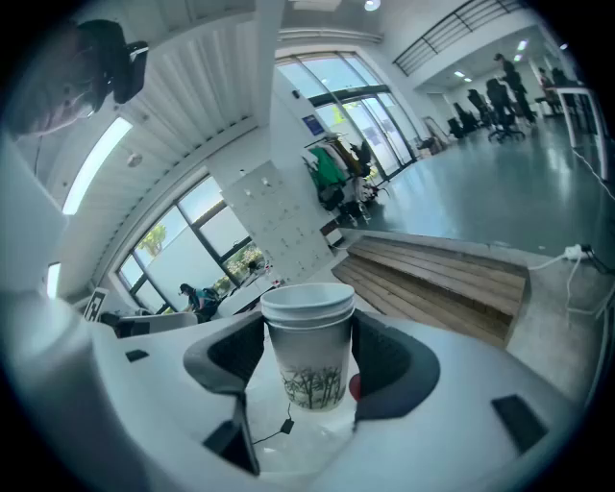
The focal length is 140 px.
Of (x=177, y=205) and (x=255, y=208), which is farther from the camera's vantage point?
(x=177, y=205)

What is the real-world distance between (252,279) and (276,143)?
2610mm

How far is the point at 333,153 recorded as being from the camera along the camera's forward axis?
2.254 m

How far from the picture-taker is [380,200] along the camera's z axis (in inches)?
103.89

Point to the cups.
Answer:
(308,356)

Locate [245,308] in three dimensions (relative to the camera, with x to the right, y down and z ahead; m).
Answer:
(-1.230, 1.303, 2.653)

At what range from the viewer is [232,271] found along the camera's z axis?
2789mm

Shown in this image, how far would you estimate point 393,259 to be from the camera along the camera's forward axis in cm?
125.1

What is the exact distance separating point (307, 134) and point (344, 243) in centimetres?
231.1

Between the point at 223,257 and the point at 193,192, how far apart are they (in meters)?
1.477

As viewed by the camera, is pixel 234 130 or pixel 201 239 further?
pixel 201 239

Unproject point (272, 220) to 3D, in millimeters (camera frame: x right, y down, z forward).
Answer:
(-519, -358, 2143)

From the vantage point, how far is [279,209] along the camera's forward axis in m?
2.144

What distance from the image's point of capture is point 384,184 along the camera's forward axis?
3.408 meters

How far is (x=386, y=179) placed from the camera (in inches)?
137.51

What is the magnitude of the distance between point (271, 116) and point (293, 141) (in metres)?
0.716

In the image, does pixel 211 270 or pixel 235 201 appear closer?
pixel 235 201

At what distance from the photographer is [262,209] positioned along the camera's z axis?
208.4 centimetres
